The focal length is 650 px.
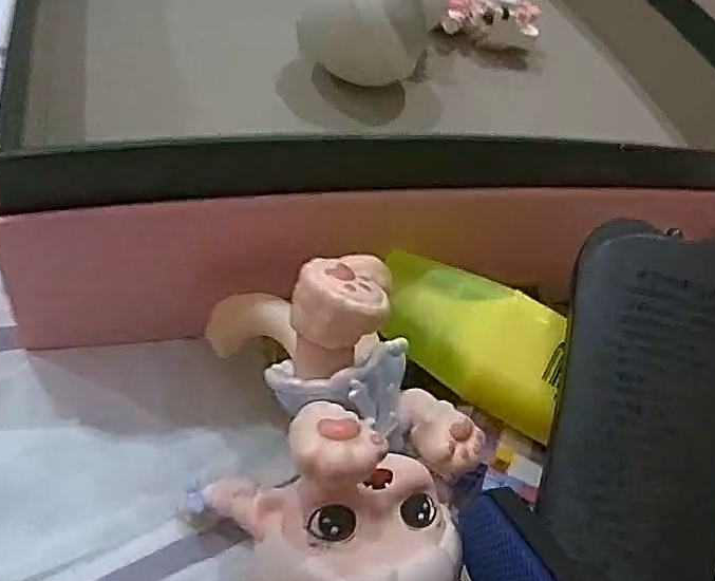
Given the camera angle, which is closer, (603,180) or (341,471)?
(341,471)

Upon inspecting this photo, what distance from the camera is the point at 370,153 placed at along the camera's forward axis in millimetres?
131

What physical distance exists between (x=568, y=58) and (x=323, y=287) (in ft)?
0.814

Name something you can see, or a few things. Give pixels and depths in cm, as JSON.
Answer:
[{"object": "silver ball", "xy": [363, 29], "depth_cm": 20.3}, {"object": "black remote", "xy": [617, 457], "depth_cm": 11.4}]

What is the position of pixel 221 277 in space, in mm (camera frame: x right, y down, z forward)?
(-30, -3, 143)

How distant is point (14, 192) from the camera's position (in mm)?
110

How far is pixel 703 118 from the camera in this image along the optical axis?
0.264 m

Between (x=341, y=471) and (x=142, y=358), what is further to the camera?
(x=142, y=358)

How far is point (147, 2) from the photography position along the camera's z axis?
24.7cm

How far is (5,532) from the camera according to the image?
4.45 inches

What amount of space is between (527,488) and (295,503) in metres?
0.053

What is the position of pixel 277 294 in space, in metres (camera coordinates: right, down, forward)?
(-0.019, 0.001, 0.153)

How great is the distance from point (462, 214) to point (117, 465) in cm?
9.6

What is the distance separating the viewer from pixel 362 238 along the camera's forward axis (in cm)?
14.6

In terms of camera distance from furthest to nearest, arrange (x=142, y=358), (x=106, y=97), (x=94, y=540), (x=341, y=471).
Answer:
1. (x=106, y=97)
2. (x=142, y=358)
3. (x=94, y=540)
4. (x=341, y=471)

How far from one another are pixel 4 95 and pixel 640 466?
0.147 metres

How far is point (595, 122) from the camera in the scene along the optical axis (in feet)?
0.870

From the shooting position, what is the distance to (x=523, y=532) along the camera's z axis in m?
0.100
